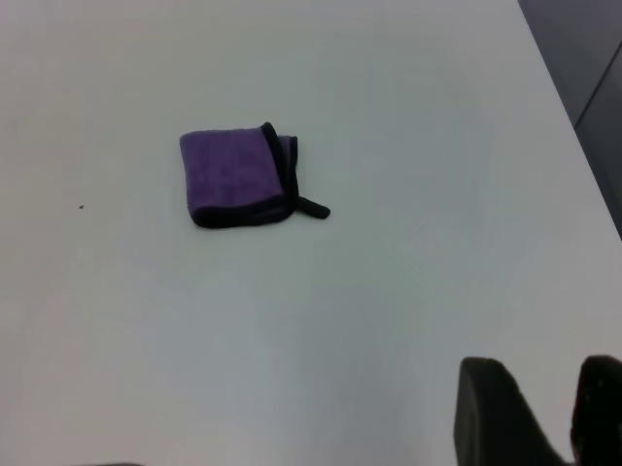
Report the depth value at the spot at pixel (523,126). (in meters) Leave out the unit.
0.660
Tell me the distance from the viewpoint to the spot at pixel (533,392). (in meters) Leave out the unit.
0.492
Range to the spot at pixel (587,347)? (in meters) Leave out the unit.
0.515
